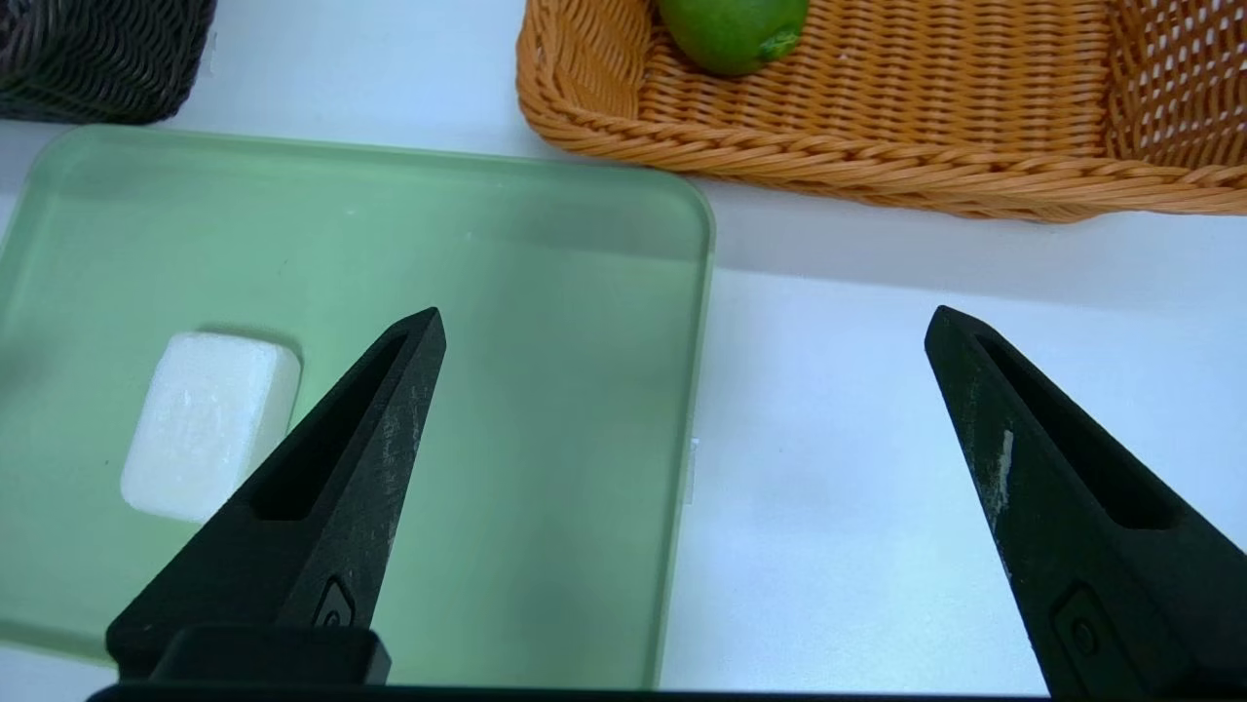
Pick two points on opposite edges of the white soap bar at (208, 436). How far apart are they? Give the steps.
True size ≈ 8.6 cm
Edges: (182, 520), (240, 336)
Size in pixels = √((240 - 182)² + (520 - 336)²) = 193 px
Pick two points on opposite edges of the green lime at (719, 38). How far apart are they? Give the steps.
True size ≈ 5.8 cm
Edges: (672, 38), (798, 38)
Size in pixels = 798 - 672 = 126 px
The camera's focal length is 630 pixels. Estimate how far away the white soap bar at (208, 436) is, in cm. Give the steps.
Distance from the camera = focal length × true size / size in pixels = 630 × 8.6 / 193 = 28.1 cm
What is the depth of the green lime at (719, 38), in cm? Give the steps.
Distance from the camera = focal length × true size / size in pixels = 630 × 5.8 / 126 = 29.0 cm
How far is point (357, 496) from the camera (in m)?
0.08
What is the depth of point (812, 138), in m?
0.23
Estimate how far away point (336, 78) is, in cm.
36.4
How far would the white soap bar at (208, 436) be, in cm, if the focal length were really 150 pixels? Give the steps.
Distance from the camera = focal length × true size / size in pixels = 150 × 8.6 / 193 = 6.7 cm
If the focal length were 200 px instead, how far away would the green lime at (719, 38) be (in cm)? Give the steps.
Distance from the camera = focal length × true size / size in pixels = 200 × 5.8 / 126 = 9.2 cm
